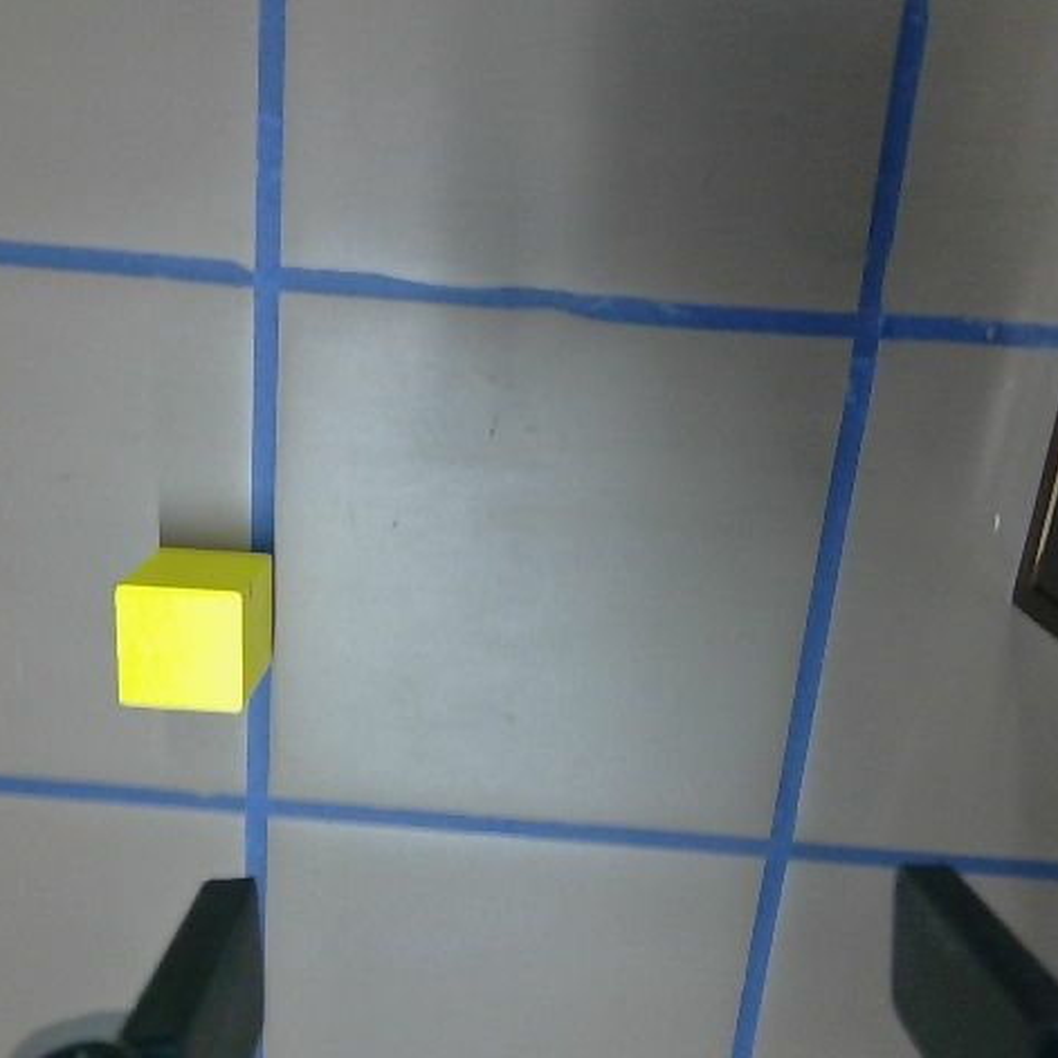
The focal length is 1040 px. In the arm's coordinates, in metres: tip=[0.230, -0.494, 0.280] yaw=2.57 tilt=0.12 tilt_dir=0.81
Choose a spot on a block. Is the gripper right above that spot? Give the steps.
Block: at (196, 609)
Going straight down, the gripper lands at: (537, 505)
Error right in the picture: about -0.133 m
Error up in the picture: about -0.030 m
Picture right, in the arm's axes = (cos(yaw), sin(yaw)) = (cos(2.57), sin(2.57)) = (-0.841, 0.541)
Picture up, in the arm's axes = (-sin(yaw), cos(yaw)) = (-0.541, -0.841)
Move = error right * picture right + error up * picture up = -0.133 * (-0.841, 0.541) + (-0.030) * (-0.541, -0.841) = (0.128, -0.047) m
Target = tip + move = (0.230, -0.494) + (0.128, -0.047) = (0.358, -0.541) m
Length of the move = sqrt(0.128^2 + (-0.047)^2) = 0.136 m
Lined up (within 0.02 m)? 0.136 >= 0.02, so no
